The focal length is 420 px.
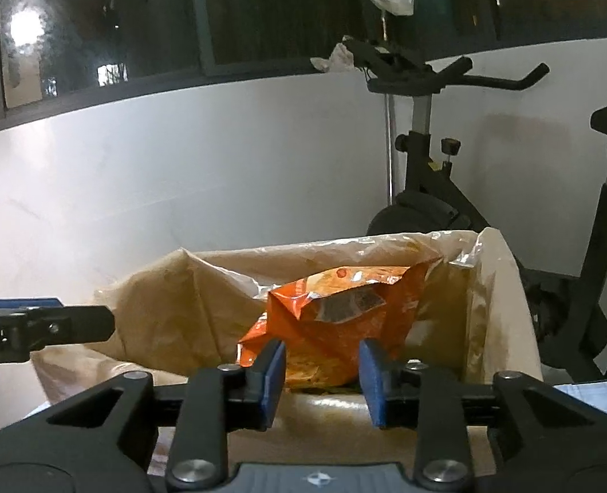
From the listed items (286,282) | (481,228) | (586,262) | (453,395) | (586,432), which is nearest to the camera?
(586,432)

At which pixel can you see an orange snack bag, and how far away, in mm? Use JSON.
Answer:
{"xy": [345, 315], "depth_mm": 247}

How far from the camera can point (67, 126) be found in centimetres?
99.7

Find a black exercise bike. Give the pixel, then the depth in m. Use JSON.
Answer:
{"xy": [603, 229], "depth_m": 0.739}

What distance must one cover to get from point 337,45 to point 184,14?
57.0 centimetres

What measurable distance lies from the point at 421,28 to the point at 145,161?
115.3cm

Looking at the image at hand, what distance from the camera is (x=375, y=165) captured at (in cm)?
153.8

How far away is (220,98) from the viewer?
3.966 feet

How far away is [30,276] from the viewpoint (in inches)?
38.71

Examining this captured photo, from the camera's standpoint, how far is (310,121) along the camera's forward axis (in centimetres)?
138.0

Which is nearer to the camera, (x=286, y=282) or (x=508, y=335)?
(x=508, y=335)

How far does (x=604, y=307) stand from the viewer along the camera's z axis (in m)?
0.999

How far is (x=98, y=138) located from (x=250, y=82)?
1.625 ft

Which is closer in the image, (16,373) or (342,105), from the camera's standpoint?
(16,373)

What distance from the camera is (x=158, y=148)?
3.729 ft

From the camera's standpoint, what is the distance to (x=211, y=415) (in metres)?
0.075

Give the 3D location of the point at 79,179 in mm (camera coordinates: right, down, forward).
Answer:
(-606, -178, 1033)

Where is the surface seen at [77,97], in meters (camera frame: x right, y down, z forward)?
(-0.679, -0.439, 1.092)

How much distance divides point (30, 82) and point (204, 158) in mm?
628
